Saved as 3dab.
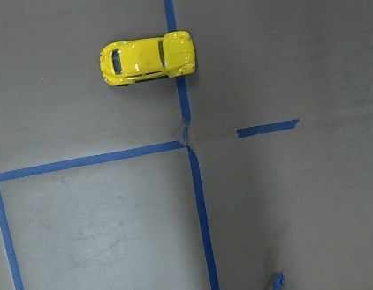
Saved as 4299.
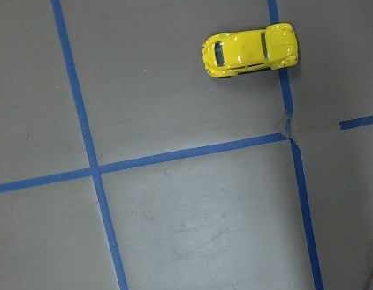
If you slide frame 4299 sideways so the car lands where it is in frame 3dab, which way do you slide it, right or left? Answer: Left
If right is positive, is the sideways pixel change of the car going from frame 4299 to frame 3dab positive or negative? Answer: Negative
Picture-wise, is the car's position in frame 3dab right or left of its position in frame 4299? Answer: Left
